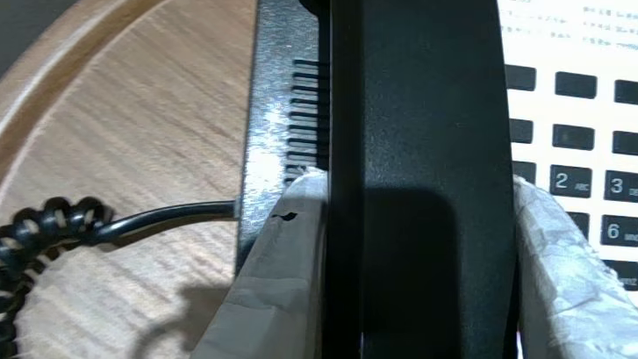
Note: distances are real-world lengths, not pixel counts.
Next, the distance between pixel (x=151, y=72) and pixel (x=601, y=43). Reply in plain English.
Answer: I'd say 16.7 centimeters.
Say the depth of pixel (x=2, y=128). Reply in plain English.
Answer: Somewhere near 22.1 centimeters.
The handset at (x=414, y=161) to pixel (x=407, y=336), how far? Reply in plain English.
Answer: They're about 2.9 centimeters apart.
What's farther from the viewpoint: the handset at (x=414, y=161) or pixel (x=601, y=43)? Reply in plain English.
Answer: Pixel (x=601, y=43) lies farther out.
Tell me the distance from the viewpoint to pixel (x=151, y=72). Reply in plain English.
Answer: The depth is 23.3 centimeters.
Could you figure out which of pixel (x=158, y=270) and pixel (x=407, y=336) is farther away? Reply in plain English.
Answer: Pixel (x=158, y=270), I'd say.
